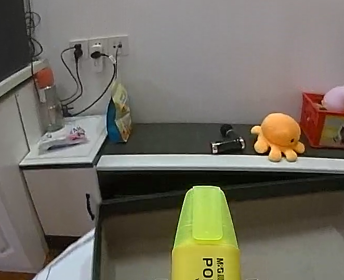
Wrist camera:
**What's the camera depth reading for point <171, 154>?**
1.13 meters

**What's the camera depth reading for point <261, 73>?**
1.29 meters

**What's the camera depth reading for point <172, 172>?**
1.07 meters

**What's the camera depth reading for point <49, 13>?**
1.22 meters

**What's the camera depth reading for point <188, 168>?**
1.05 meters

**What's the camera depth reading for point <303, 138>?**
1.23 meters

**Depth to point <115, 144>, please.**
1.22 meters

